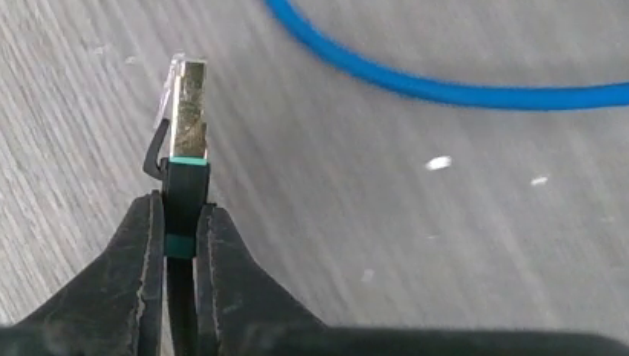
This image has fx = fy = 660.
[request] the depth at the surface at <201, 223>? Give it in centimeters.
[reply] Roughly 12.5 cm from the viewpoint.
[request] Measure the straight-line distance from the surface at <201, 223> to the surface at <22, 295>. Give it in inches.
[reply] Approximately 3.4 in.
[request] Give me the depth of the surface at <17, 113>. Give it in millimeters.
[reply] 178 mm from the camera.
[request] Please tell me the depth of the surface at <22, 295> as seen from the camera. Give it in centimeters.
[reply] 18.0 cm or so.
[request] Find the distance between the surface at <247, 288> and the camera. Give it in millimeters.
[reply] Looks like 95 mm.
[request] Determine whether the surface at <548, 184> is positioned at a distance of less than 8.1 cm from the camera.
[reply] no
